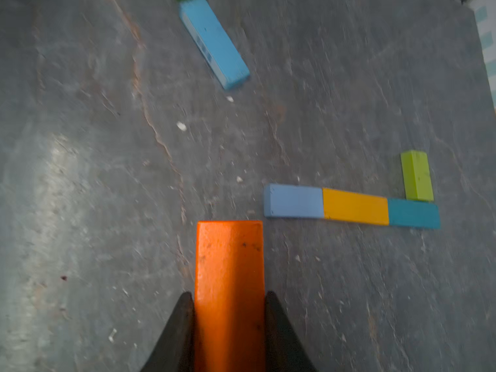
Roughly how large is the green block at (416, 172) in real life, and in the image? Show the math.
Real size ≈ 6.1 cm
Endpoints: (413, 150), (420, 200)
Size in the image = sqrt((420 - 413)^2 + (200 - 150)^2) = 50 px
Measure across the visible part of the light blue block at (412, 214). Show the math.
Real size ≈ 3.0 cm
Endpoints: (412, 226), (414, 200)
Size in the image = sqrt((414 - 412)^2 + (226 - 200)^2) = 26 px
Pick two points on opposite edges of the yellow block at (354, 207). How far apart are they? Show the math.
Real size ≈ 3.0 cm
Endpoints: (353, 222), (357, 193)
Size in the image = sqrt((357 - 353)^2 + (222 - 193)^2) = 29 px
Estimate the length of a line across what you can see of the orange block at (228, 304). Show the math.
Real size ≈ 2.6 cm
Endpoints: (194, 304), (264, 304)
Size in the image = 264 - 194 = 70 px
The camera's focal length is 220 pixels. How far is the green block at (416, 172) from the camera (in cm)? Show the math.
Distance = focal length * real size / size in the image = 220 * 6.1 / 50 = 26.8 cm
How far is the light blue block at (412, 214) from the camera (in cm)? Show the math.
Distance = focal length * real size / size in the image = 220 * 3.0 / 26 = 25.4 cm
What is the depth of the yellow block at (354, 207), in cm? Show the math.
Distance = focal length * real size / size in the image = 220 * 3.0 / 29 = 22.8 cm
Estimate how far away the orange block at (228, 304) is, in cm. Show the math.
Distance = focal length * real size / size in the image = 220 * 2.6 / 70 = 8.2 cm
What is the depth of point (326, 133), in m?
0.262
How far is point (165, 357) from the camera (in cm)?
6.2
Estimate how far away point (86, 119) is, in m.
0.181
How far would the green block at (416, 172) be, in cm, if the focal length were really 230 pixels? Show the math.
Distance = focal length * real size / size in the image = 230 * 6.1 / 50 = 28.1 cm
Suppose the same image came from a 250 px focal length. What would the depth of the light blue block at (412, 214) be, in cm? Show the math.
Distance = focal length * real size / size in the image = 250 * 3.0 / 26 = 28.8 cm
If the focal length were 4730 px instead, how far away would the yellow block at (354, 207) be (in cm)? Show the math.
Distance = focal length * real size / size in the image = 4730 * 3.0 / 29 = 489.3 cm
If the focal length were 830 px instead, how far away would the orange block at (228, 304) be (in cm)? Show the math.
Distance = focal length * real size / size in the image = 830 * 2.6 / 70 = 30.8 cm
